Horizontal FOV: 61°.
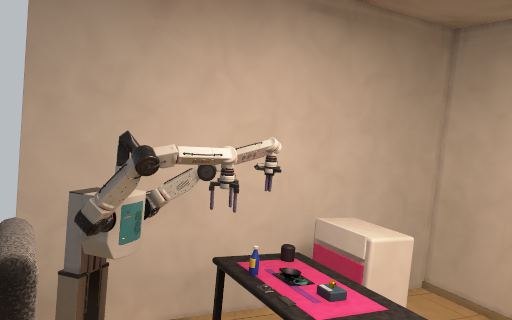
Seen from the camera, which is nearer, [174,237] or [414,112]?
[174,237]

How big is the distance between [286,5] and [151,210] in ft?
7.913

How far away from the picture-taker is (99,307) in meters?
2.305

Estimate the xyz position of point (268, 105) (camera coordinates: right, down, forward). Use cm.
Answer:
(11.2, -48.7, 392.3)

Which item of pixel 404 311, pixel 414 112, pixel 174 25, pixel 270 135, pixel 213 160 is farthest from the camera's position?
pixel 414 112

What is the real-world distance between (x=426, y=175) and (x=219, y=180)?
3.592 m

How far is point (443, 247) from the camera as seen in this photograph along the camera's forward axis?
4944 mm

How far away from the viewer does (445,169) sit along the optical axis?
4.974m

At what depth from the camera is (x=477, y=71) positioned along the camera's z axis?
4.687 metres

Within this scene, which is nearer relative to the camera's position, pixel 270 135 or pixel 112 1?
pixel 112 1

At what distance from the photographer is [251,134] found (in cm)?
387.3

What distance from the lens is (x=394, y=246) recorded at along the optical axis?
3.291m

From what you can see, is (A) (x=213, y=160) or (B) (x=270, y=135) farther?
(B) (x=270, y=135)

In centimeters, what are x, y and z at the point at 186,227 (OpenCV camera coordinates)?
(-58.2, 56.5, 367.6)

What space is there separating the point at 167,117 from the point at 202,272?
1.364 meters

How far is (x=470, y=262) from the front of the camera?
4.645 m

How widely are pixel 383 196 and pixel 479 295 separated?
1392mm

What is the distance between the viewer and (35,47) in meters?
3.014

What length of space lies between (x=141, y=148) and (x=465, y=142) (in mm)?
4009

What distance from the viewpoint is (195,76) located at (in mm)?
3575

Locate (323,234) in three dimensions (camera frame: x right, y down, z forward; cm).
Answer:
(56.2, 62.1, 365.7)

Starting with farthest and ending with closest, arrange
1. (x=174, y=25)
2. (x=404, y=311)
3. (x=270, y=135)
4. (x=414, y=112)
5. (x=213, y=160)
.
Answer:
(x=414, y=112)
(x=270, y=135)
(x=174, y=25)
(x=404, y=311)
(x=213, y=160)

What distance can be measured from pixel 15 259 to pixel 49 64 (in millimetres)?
2200
